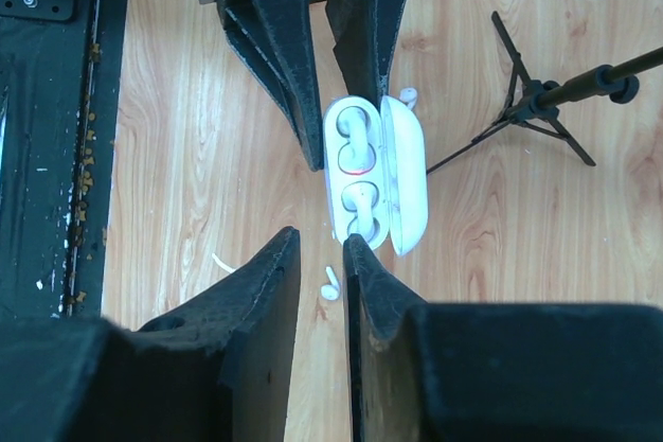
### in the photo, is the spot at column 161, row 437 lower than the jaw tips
Yes.

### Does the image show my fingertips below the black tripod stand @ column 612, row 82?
Yes.

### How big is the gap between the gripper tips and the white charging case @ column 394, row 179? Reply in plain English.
Measured from the fingertips, the white charging case is 4.5cm away.

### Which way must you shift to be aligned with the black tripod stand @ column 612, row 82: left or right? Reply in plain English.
For alignment with the black tripod stand, the direction of travel is right.

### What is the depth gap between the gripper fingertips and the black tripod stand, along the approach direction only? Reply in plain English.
The remaining forward travel before the fingers are even with the black tripod stand is 17.3cm.

